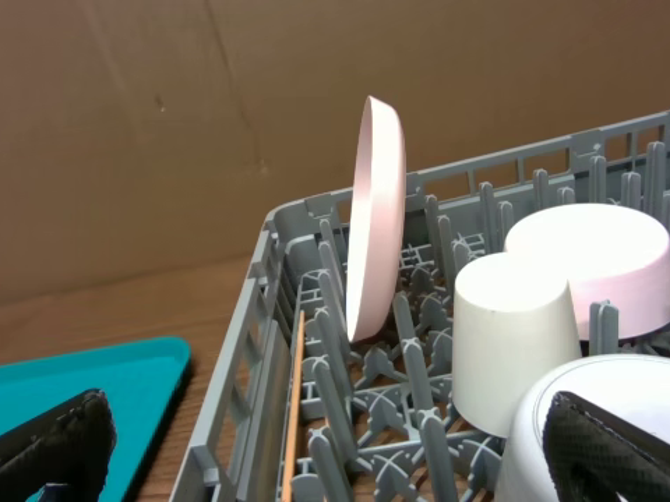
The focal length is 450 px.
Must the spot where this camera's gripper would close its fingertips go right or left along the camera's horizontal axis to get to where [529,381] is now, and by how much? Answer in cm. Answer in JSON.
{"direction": "right", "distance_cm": 10.2}

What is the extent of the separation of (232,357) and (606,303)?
22.0cm

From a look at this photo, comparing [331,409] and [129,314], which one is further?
[129,314]

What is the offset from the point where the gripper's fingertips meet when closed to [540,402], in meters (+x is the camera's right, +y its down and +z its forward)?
(0.089, 0.030, 0.098)

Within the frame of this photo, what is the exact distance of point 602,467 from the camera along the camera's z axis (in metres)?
0.077

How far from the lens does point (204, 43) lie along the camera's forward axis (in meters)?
0.538

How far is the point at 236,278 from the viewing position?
603 mm

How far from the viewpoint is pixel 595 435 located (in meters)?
0.079

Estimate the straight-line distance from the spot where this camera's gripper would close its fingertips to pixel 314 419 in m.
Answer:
0.259

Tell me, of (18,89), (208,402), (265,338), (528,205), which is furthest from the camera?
(18,89)

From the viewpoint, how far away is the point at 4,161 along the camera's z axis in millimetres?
612

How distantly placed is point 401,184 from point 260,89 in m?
0.370

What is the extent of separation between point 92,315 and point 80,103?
0.922 feet

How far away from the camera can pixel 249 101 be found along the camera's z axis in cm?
56.7

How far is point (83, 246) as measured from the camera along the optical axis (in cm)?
66.8

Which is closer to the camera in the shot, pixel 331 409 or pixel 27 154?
pixel 331 409

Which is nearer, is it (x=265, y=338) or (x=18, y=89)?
(x=265, y=338)

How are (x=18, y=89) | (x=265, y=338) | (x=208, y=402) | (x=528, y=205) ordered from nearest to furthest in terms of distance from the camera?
(x=208, y=402) → (x=265, y=338) → (x=528, y=205) → (x=18, y=89)

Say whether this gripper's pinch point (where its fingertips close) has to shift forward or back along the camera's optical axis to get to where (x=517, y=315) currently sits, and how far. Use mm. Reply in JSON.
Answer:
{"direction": "forward", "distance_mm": 129}

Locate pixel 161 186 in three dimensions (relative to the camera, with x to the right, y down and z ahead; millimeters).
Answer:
(-241, -90, 622)

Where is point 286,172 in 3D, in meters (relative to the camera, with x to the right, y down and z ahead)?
(-0.065, -0.106, 0.607)

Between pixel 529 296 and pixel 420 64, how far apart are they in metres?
0.398

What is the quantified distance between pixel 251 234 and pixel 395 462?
0.432 meters

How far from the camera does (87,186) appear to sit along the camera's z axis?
0.624m

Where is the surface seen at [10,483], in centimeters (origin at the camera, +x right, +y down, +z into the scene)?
(-4.8, 3.4, 6.5)

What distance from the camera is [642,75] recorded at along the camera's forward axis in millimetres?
538

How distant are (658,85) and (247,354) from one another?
57.1 cm
